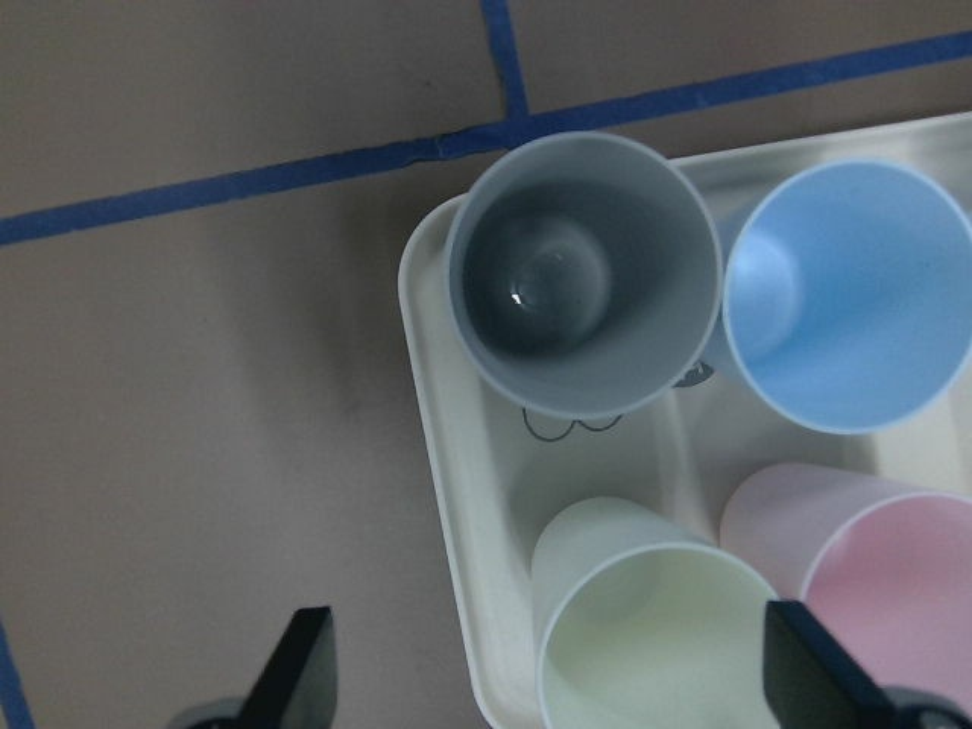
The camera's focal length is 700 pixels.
Input: Would the hand remain short of the cup at column 646, row 614 following a 2 inches forward move along its axis?
Output: yes
Input: Check whether the cup at column 646, row 614 lies right of the TCP.
Output: yes
